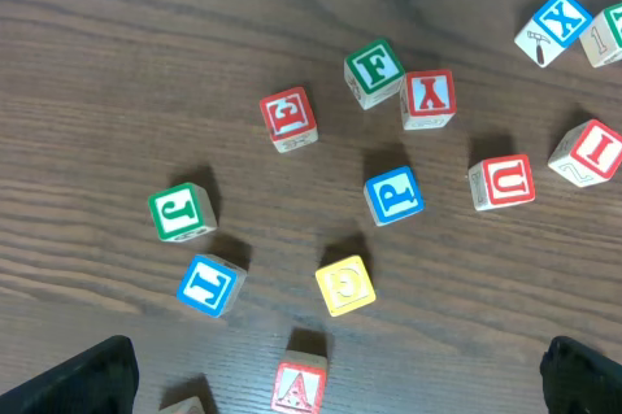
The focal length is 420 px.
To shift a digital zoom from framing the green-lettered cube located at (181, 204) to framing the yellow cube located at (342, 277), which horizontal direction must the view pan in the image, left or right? right
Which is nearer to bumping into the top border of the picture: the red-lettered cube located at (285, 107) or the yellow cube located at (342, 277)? the red-lettered cube
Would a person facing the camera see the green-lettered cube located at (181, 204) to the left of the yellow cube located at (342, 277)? no
